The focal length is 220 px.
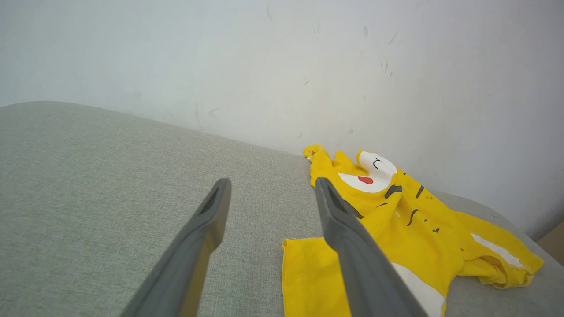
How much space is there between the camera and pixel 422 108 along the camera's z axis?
544 millimetres

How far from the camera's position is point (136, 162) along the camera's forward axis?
277 millimetres

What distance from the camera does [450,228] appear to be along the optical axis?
12.04 inches

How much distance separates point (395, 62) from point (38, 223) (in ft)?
2.05

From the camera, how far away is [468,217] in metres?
0.37

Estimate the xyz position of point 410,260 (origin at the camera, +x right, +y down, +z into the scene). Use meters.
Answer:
(0.137, 0.114, 0.225)

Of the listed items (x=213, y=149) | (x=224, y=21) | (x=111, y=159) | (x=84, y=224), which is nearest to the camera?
(x=84, y=224)

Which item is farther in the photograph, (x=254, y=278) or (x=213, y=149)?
(x=213, y=149)

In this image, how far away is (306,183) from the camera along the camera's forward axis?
34.1 centimetres

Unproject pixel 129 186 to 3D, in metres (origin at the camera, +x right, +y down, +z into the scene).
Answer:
(-0.165, 0.038, 0.235)

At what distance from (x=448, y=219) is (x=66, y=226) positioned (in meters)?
0.46

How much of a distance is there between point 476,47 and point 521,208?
0.62m

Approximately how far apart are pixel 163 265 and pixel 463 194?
87.4 cm

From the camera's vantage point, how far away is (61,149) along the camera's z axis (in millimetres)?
263

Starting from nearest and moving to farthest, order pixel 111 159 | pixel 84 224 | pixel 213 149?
1. pixel 84 224
2. pixel 111 159
3. pixel 213 149

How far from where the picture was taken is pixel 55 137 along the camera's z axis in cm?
28.4

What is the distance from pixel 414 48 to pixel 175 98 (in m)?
0.57

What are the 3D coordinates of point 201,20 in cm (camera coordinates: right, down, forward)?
(-16.5, -27.4, 45.0)

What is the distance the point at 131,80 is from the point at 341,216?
599 mm

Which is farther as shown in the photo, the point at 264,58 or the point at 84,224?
the point at 264,58

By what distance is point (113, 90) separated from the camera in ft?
1.69

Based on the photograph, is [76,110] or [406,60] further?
[406,60]

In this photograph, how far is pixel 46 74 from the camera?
0.50m
